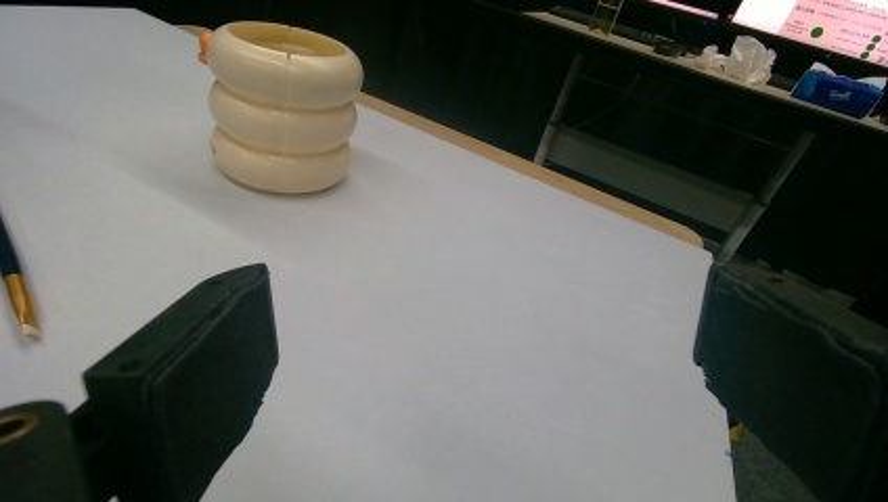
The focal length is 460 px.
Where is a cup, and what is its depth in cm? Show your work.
Position in the image: (283, 107)
Endpoints: (207, 97), (354, 121)
Span in the image = sqrt((354 - 207)**2 + (121 - 97)**2) = 149 px
Physical span ~ 9.8 cm
Depth = focal length * physical span / span in the image = 460 * 9.8 / 149 = 30.3 cm
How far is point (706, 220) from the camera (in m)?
1.707
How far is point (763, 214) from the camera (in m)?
1.620
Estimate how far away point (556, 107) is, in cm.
172.2
